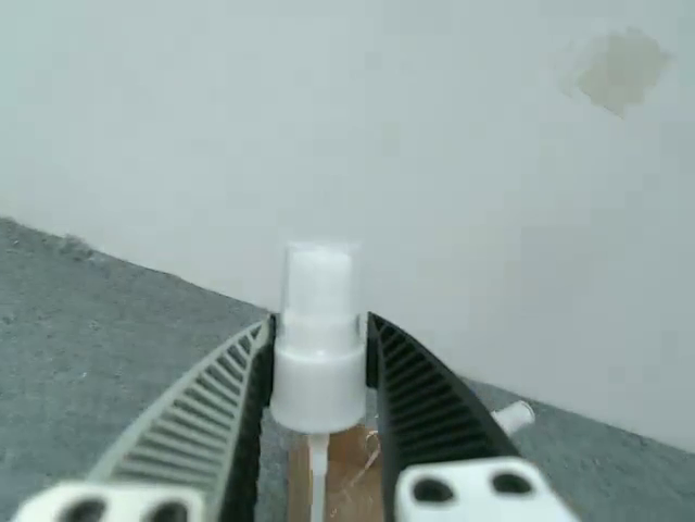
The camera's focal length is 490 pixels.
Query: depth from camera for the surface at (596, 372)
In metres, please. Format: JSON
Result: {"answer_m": 0.635}
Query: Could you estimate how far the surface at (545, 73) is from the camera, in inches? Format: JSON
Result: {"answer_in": 19.3}
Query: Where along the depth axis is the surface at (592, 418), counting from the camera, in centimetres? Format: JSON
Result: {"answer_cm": 67.0}
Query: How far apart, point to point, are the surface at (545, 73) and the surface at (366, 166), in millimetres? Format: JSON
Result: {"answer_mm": 201}
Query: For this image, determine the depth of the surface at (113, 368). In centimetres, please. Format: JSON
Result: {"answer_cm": 42.9}
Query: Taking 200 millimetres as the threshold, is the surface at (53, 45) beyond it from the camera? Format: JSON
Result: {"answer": true}
